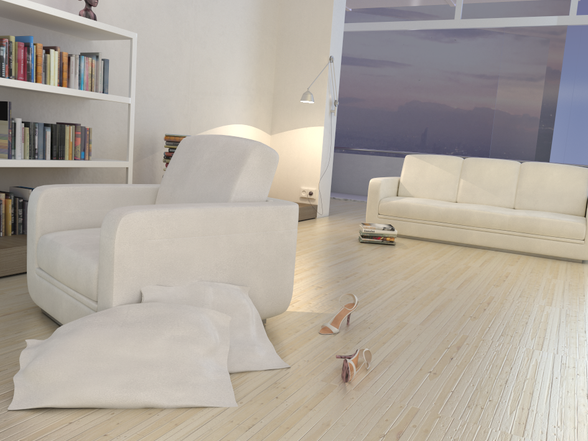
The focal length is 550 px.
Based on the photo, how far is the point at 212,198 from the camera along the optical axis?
2.45 metres

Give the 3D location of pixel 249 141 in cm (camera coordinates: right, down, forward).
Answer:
(-20, -35, 245)

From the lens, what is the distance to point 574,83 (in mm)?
7499

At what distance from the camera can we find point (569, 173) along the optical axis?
538cm

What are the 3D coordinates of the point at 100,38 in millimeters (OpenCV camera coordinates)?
(-1427, -1345, 4089)

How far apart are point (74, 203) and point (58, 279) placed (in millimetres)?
437

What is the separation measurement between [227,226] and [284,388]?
67 cm

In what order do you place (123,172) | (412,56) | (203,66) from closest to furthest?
(123,172) < (203,66) < (412,56)

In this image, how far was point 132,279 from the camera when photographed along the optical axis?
1.95 m

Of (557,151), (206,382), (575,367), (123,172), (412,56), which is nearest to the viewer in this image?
(206,382)

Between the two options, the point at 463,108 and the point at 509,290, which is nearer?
the point at 509,290

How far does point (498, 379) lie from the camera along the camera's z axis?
2.12 m

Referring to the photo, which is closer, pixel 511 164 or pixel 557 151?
pixel 511 164

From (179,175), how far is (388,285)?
155 centimetres

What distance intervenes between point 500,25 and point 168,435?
788 centimetres

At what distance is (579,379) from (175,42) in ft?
14.0

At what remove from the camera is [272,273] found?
2395mm

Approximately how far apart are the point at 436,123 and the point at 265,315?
12036mm

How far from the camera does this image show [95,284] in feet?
6.60

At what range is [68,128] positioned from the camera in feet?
12.0

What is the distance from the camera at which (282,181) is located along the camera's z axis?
6.77m

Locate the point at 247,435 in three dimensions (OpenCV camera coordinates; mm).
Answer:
(-132, 618, 1586)

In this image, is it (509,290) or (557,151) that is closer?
(509,290)
